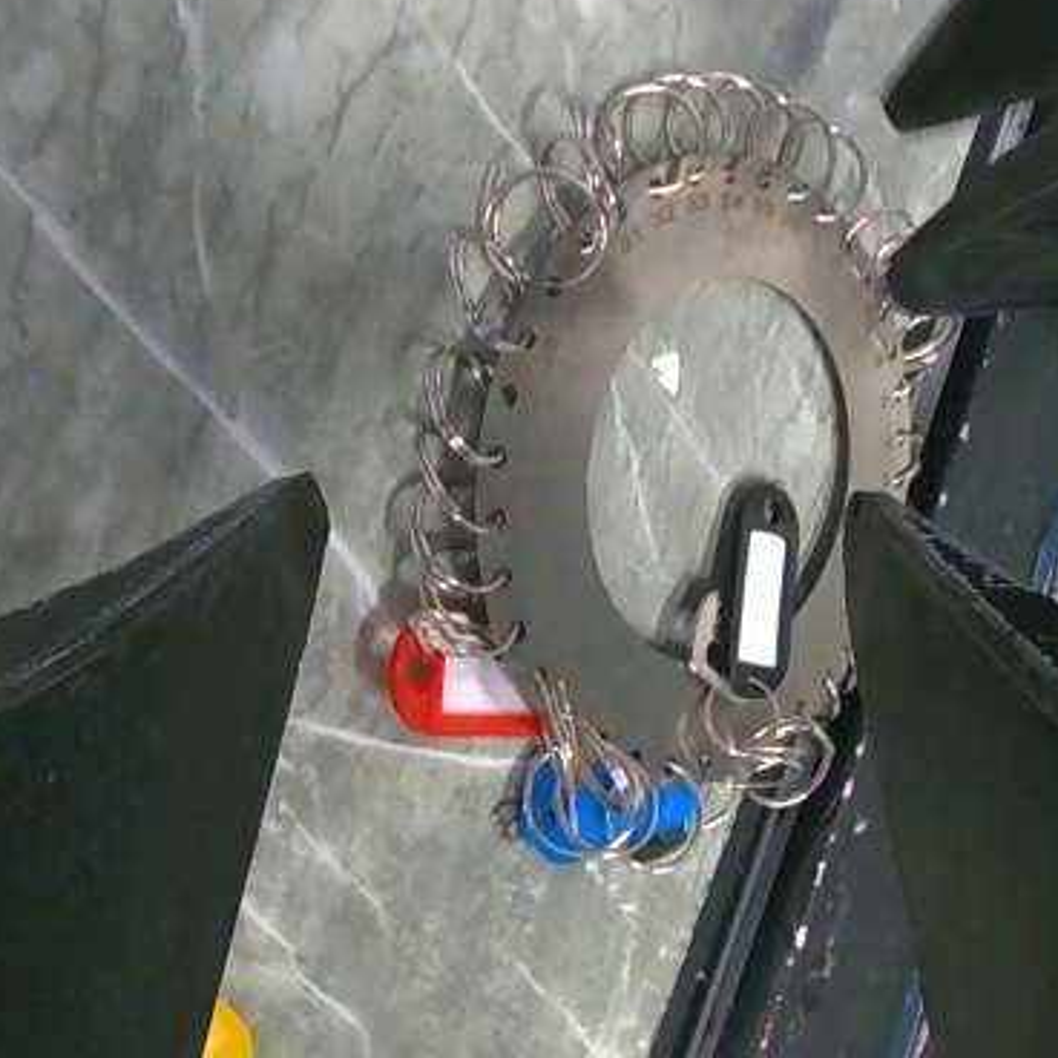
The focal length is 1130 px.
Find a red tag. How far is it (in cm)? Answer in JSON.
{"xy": [444, 697], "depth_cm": 20.5}
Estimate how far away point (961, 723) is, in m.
0.10
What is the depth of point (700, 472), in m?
0.26
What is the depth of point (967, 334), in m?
0.33
